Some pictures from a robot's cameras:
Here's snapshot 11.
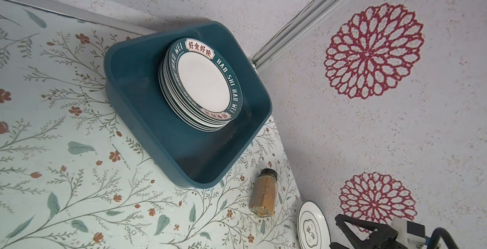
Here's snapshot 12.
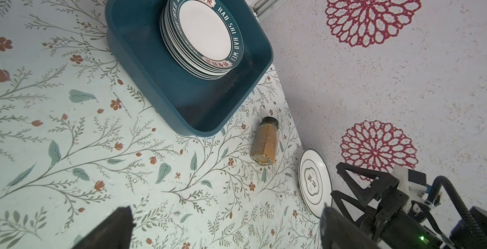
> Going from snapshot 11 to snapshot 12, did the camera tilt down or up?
down
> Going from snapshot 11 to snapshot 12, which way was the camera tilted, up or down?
down
